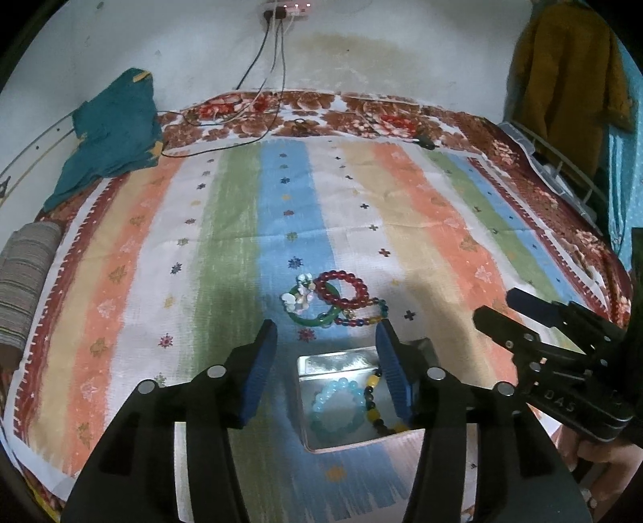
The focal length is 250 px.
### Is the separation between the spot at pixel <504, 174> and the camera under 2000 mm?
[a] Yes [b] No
a

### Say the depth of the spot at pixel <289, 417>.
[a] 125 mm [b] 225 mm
b

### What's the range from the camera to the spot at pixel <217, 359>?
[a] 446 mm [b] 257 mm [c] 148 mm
b

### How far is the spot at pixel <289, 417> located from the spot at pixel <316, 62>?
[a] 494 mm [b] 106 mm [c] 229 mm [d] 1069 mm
d

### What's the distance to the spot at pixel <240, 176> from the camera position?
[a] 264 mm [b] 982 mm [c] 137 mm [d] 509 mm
d

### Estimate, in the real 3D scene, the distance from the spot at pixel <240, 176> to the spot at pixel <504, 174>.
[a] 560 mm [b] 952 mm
b

